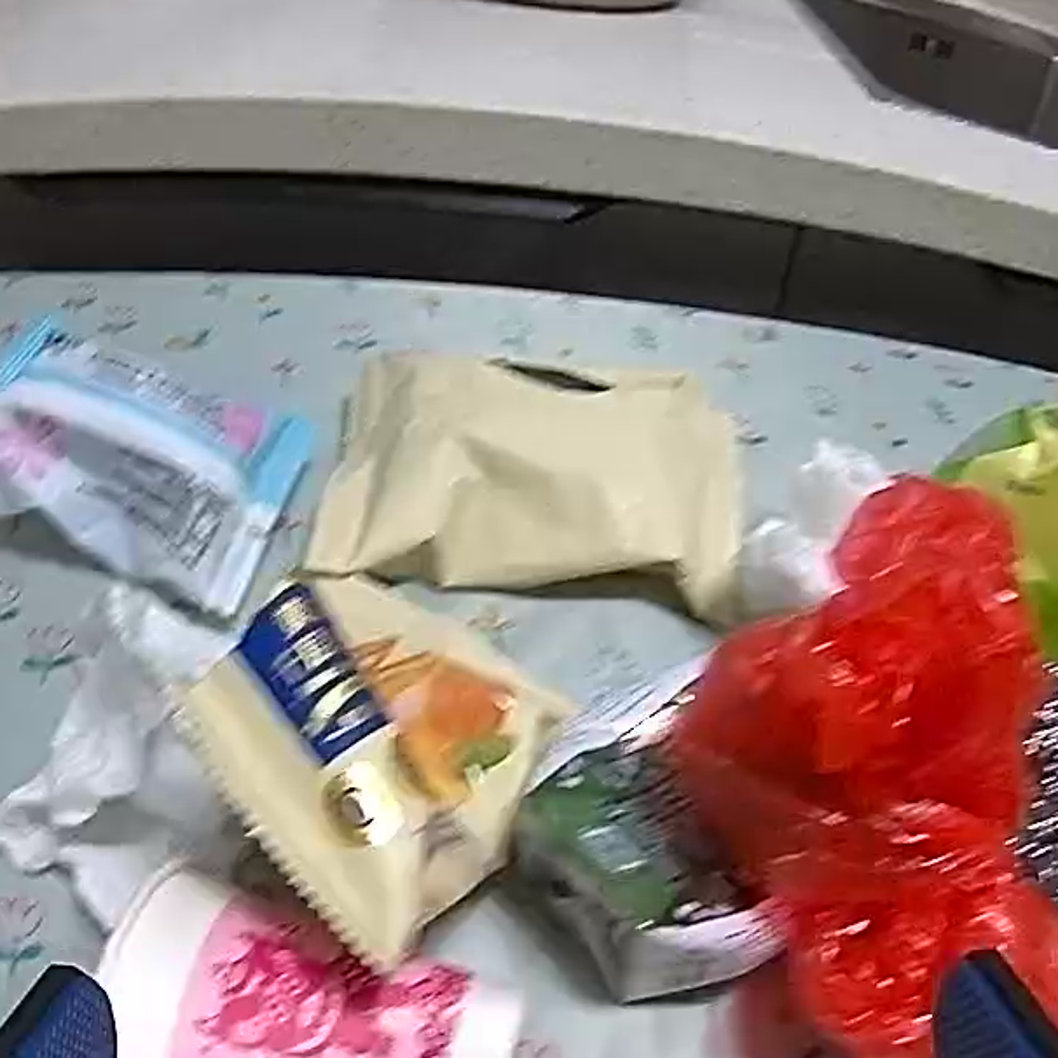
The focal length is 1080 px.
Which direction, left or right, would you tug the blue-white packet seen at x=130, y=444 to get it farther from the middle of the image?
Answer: left
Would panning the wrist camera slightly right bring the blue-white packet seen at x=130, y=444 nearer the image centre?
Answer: no
